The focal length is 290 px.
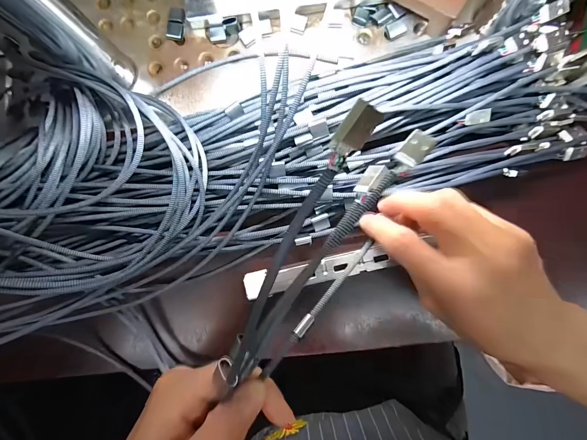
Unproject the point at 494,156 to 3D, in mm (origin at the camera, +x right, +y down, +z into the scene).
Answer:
(162, -52, 244)

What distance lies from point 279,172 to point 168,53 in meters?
0.166

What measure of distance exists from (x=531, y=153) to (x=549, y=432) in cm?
32.1

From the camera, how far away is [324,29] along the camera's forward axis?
0.270 meters

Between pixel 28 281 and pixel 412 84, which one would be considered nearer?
pixel 28 281

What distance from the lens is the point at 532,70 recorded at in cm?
23.0

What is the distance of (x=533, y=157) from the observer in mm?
250

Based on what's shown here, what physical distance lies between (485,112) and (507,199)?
0.287 ft

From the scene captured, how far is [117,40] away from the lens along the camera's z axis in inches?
10.74

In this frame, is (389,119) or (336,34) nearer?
(389,119)

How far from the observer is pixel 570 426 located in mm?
331

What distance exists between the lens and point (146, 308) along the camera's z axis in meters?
0.265

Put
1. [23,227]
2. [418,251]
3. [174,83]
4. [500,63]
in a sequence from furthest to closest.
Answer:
[174,83] → [500,63] → [23,227] → [418,251]

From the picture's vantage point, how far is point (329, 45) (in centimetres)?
27.1

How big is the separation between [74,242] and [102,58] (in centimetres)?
15.6

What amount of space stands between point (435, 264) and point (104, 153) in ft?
0.883

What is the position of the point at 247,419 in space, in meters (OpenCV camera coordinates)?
(-0.025, 0.105, 0.152)

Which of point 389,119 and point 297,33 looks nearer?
point 389,119

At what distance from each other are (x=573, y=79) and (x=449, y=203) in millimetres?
172

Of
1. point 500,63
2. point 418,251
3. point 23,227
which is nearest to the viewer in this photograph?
point 418,251

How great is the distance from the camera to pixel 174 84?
0.877 feet

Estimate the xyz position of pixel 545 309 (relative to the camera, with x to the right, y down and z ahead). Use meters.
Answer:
(0.146, 0.052, 0.179)

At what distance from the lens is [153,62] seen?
0.270 meters
